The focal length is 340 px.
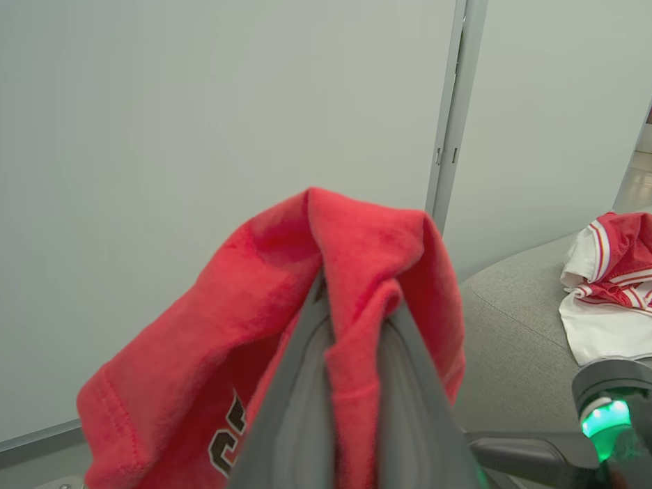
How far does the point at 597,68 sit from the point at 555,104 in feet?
0.63

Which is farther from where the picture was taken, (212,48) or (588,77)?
(588,77)

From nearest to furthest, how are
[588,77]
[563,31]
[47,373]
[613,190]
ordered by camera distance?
[47,373] → [563,31] → [588,77] → [613,190]

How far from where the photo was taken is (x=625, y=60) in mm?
904

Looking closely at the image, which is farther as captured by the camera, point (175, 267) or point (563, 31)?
point (563, 31)

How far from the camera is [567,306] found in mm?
439

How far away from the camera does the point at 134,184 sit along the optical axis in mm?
477

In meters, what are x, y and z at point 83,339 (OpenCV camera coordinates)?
(-0.366, 0.144, 0.529)

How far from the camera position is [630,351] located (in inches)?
14.57

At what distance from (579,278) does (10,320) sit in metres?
0.77

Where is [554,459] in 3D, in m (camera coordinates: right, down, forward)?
(0.095, 0.090, 0.135)

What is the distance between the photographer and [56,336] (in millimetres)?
508

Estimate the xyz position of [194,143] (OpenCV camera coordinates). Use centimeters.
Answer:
(-18.7, -14.4, 49.1)

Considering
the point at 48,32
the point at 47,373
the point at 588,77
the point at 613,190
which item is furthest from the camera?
the point at 613,190

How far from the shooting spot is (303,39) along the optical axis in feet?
1.64

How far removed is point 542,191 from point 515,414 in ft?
2.48

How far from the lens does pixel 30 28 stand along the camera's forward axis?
1.180ft

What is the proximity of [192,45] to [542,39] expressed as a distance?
75.7 centimetres

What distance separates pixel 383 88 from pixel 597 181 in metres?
0.97

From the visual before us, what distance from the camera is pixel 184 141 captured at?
0.48 m

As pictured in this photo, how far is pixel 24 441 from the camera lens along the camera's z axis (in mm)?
546

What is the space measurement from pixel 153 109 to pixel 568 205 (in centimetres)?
119.4

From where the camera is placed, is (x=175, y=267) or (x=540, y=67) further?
(x=540, y=67)
